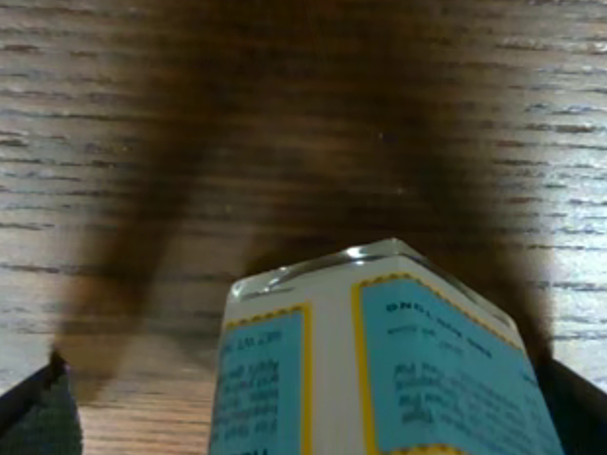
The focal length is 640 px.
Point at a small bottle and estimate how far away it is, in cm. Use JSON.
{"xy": [385, 422], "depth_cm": 5.7}
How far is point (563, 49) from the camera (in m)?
0.07
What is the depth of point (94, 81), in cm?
7.0
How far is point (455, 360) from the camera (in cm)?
6.6
